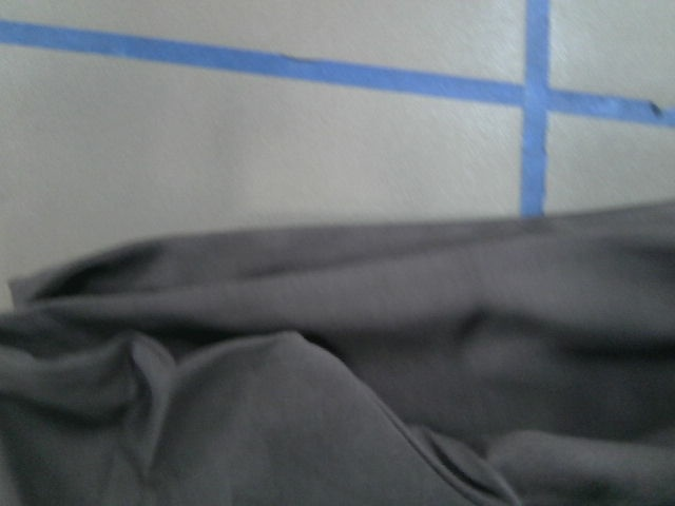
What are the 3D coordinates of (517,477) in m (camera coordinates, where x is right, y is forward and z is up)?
(0.057, 0.156, -0.070)

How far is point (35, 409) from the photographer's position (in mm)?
156

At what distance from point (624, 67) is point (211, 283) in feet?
0.608

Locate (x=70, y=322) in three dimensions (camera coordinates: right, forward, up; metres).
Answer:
(-0.086, 0.158, -0.021)

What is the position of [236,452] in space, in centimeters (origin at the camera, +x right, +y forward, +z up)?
(-3.1, 14.9, -6.0)

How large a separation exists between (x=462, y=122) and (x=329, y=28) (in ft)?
0.218

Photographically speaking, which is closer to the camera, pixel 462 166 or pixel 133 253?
pixel 133 253

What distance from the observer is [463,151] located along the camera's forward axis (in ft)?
0.630

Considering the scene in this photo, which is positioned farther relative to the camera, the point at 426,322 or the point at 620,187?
the point at 620,187

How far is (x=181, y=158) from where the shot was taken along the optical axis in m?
0.188

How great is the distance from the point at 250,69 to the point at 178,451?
0.143 metres

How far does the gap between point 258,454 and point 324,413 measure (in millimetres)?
24

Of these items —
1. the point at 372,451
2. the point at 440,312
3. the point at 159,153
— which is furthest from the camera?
the point at 159,153

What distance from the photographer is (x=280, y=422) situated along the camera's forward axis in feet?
0.483

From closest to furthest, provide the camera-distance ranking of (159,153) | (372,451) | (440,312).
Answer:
1. (372,451)
2. (440,312)
3. (159,153)

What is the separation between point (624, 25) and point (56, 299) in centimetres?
24.2

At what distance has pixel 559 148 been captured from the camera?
193mm

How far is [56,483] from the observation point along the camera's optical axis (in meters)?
0.157

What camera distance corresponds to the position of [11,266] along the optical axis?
179 mm

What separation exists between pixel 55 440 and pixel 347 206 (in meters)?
0.127

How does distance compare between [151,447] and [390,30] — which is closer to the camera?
[151,447]

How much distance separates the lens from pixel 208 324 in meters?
0.160

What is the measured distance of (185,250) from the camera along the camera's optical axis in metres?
0.160
